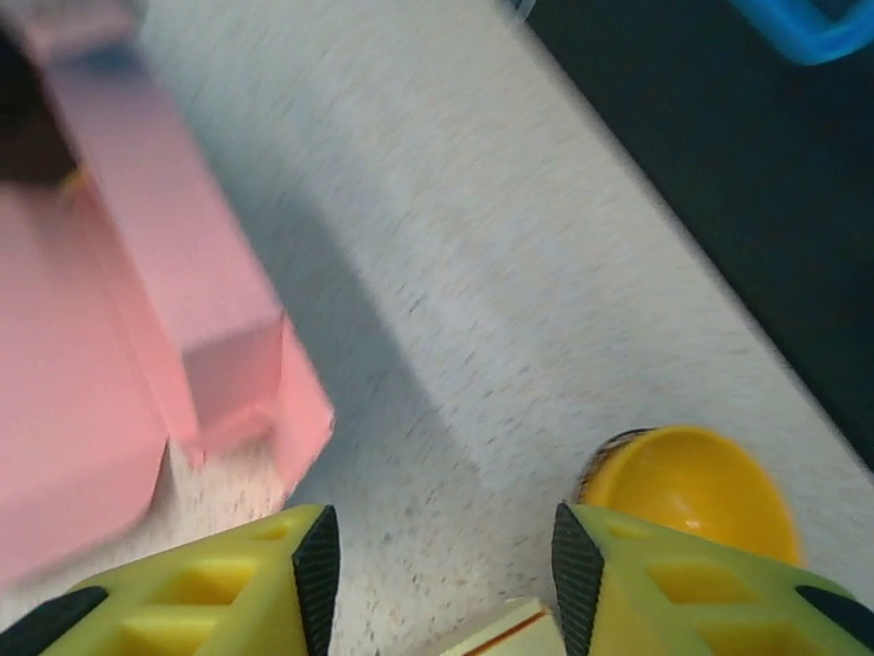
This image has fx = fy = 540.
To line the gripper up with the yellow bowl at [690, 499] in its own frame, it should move 127 millimeters right and 125 millimeters down.
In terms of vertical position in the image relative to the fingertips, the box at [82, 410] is further up.
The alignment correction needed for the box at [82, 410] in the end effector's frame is 167 millimeters left and 68 millimeters down.
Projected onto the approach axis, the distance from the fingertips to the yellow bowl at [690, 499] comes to 140 millimeters.
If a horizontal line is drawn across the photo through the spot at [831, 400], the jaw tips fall below it.
